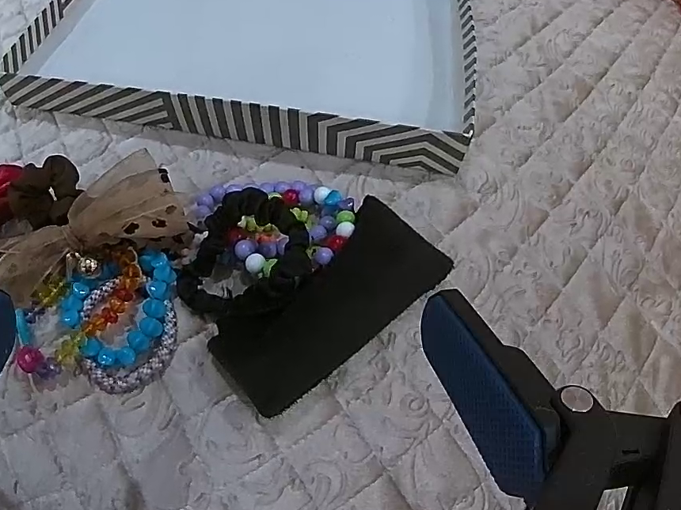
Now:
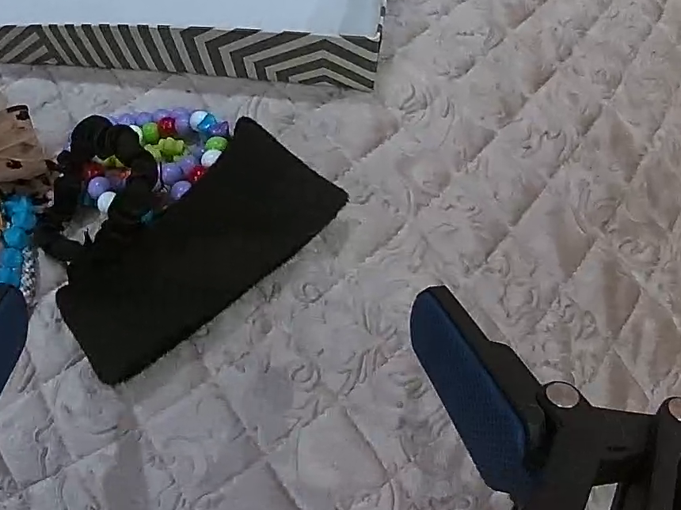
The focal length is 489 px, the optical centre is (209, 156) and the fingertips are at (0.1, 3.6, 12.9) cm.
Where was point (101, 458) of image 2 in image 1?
[244, 484]
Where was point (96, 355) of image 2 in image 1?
[252, 396]
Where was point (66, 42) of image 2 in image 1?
[190, 111]
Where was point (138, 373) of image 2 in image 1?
[286, 409]
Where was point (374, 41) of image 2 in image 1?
[466, 137]
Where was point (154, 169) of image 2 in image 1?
[306, 238]
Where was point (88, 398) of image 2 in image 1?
[234, 432]
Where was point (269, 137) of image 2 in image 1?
[393, 214]
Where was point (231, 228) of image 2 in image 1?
[369, 287]
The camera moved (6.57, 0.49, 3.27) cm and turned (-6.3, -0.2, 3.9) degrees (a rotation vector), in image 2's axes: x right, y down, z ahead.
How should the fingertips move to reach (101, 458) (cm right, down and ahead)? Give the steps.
In image 1: (244, 484)
Lens distortion: too large to triangulate
Estimated depth ~ 15.7 cm
Right of the camera ~ -4.1 cm
Down from the camera ~ 11.5 cm
From the fingertips = (right, down, depth) - fingertips = (-4.1, 11.5, 15.7) - (0.1, 3.6, 12.9) = (-4.2, 7.9, 2.8) cm
Is that point where the fingertips would close? no
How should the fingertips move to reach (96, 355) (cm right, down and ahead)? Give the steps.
In image 1: (252, 396)
Lens distortion: too large to triangulate
Estimated depth ~ 15.6 cm
Right of the camera ~ -3.9 cm
Down from the camera ~ 6.9 cm
From the fingertips = (right, down, depth) - fingertips = (-3.9, 6.9, 15.6) - (0.1, 3.6, 12.9) = (-4.0, 3.3, 2.7) cm
Is that point where the fingertips would close? no
